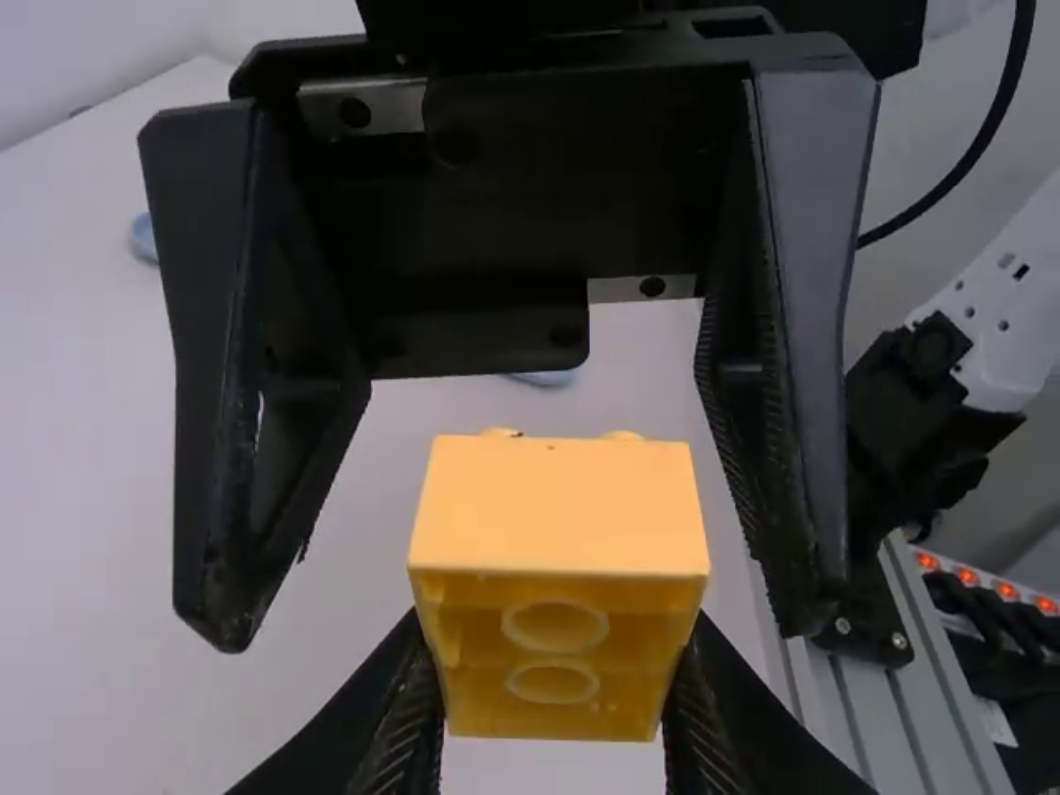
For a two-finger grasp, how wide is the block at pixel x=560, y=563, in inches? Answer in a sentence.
For the block at pixel x=560, y=563, the width is 1.2in.
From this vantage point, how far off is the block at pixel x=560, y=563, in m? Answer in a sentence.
In this image, the depth of the block at pixel x=560, y=563 is roughly 0.065m.
